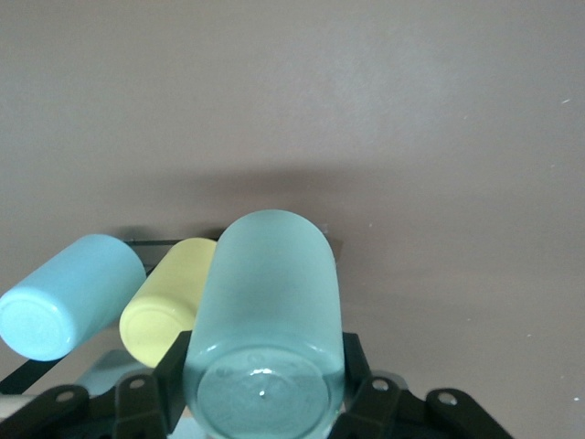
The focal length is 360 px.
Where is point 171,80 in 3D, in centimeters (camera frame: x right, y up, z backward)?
(-11.8, 13.5, -33.6)

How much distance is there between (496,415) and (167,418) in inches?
17.07

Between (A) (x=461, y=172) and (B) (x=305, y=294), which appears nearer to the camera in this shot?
(B) (x=305, y=294)

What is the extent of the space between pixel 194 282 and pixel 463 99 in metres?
0.284

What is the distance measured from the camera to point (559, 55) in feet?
1.015

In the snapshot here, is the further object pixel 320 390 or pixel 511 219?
pixel 511 219

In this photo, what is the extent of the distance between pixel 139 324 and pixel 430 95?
11.97 inches

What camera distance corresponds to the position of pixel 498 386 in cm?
39.9

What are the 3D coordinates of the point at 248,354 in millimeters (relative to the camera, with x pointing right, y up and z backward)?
(-15, -43, -114)

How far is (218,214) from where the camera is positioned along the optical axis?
367mm

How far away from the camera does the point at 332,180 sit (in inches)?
13.82

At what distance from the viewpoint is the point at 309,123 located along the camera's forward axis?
33.8 cm

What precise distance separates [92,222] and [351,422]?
1.227ft

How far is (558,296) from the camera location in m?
0.367

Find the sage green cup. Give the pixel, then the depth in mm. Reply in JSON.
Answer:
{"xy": [265, 319], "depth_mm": 121}

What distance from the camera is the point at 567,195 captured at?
0.340 m

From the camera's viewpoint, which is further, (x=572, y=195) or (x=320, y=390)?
(x=572, y=195)

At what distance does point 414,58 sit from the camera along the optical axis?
318 millimetres
